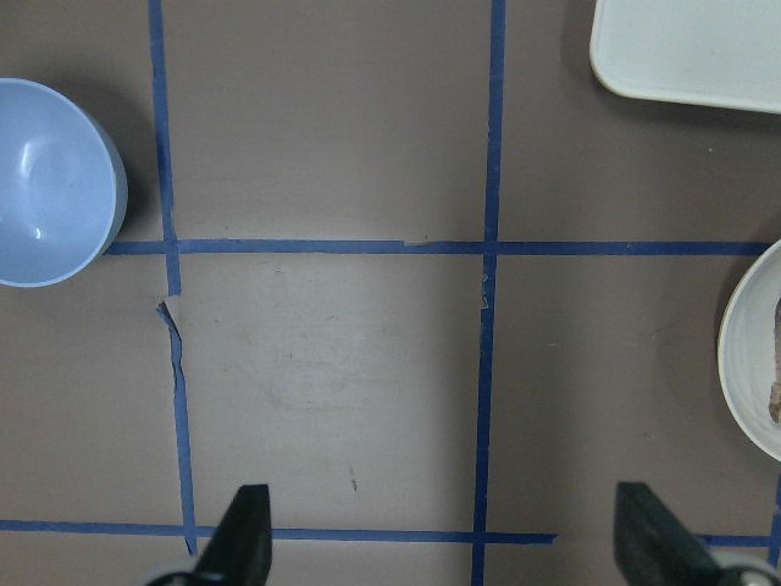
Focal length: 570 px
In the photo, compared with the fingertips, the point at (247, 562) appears lower.
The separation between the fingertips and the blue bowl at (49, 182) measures 40 centimetres.
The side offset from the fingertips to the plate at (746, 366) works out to 25 centimetres right.
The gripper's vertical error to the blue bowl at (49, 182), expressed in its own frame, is 11 centimetres up.
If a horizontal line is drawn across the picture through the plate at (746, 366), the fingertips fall below it.
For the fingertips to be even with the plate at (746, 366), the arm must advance 26 centimetres.
